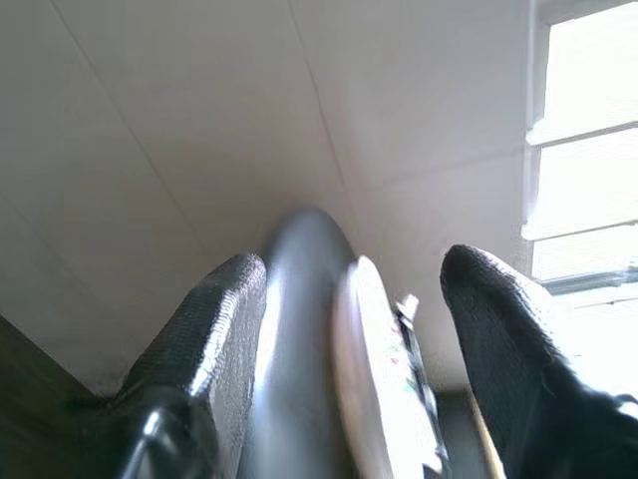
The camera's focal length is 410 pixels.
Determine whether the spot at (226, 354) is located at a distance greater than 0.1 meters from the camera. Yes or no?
no
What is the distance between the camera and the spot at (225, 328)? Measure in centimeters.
6.7 centimeters
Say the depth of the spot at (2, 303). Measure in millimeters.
768 millimeters
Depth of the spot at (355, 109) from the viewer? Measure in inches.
19.7 inches
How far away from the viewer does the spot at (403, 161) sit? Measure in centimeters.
54.4 centimeters
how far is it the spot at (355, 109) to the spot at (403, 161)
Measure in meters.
0.099 meters
